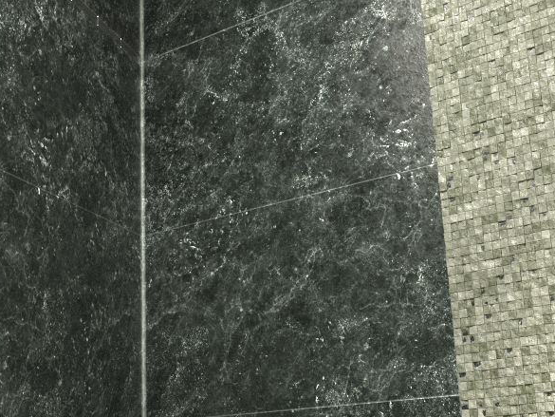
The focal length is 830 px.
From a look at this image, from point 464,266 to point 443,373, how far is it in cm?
25

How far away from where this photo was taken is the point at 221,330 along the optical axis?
2.35 metres

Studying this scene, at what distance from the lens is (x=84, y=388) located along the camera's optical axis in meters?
2.18

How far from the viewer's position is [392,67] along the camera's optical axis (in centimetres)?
211

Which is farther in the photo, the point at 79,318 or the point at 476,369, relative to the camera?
the point at 79,318

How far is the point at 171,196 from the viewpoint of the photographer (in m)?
2.57

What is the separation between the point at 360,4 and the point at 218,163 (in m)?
0.62

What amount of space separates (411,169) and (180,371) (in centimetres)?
91

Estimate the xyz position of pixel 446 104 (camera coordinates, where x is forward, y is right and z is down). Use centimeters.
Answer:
(198, 41, -25)

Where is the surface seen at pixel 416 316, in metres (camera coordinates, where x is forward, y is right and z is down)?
(1.94, 0.33, 0.26)

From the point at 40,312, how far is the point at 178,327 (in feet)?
1.70

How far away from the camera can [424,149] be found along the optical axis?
2002 mm

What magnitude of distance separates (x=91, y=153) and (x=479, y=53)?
42.4 inches

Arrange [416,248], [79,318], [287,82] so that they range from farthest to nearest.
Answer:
[287,82] → [79,318] → [416,248]

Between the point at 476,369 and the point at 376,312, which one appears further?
the point at 376,312

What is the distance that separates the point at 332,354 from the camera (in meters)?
2.09

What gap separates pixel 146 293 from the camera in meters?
2.57

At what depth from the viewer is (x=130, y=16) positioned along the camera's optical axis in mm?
2712

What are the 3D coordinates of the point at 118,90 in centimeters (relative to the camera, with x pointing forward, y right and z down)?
(256, -46, -34)

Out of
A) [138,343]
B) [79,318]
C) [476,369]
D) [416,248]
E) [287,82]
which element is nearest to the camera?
[476,369]

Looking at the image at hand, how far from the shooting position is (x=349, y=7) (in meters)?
2.23

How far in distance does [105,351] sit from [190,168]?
1.90 feet

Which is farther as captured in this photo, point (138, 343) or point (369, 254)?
point (138, 343)
